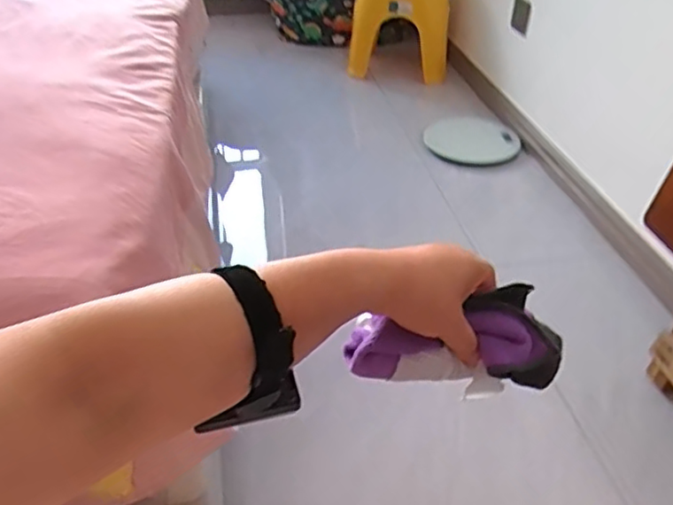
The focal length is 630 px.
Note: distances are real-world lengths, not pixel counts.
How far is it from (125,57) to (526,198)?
108.7cm

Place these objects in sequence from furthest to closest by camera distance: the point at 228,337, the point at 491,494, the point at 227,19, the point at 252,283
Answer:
1. the point at 227,19
2. the point at 491,494
3. the point at 252,283
4. the point at 228,337

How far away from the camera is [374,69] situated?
84.87 inches

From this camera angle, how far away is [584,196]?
5.444 feet

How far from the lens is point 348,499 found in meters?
0.91

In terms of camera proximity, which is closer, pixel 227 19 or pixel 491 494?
pixel 491 494

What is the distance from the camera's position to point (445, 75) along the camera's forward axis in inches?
86.32

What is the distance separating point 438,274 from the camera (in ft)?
1.42

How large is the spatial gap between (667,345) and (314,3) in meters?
1.82

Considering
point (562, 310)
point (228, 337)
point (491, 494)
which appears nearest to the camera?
point (228, 337)

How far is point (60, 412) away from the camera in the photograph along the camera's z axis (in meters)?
0.28

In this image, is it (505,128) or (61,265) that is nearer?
(61,265)

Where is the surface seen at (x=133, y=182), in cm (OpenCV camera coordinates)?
(-21.2, -7.3, 66.2)

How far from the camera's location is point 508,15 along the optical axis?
6.084ft

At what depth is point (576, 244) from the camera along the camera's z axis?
1.50m

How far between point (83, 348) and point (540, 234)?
4.592ft

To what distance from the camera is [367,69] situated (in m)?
2.10

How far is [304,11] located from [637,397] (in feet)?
6.16

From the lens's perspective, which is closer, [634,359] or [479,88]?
[634,359]

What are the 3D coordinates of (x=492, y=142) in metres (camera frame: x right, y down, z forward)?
(0.448, -0.316, 1.815)

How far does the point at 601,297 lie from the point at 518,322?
95.7 centimetres

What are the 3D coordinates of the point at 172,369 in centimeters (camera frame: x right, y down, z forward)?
(-8.5, 6.1, 33.0)

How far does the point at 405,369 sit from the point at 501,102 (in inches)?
62.76
